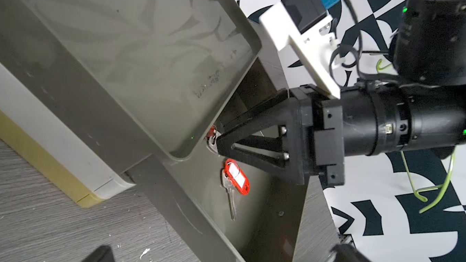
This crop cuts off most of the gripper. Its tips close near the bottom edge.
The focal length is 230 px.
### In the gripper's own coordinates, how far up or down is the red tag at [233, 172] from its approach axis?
Move the gripper 0.075 m down.

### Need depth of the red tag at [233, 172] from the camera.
Depth: 0.267 m.

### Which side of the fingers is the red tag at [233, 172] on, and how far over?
0.015 m right, roughly.

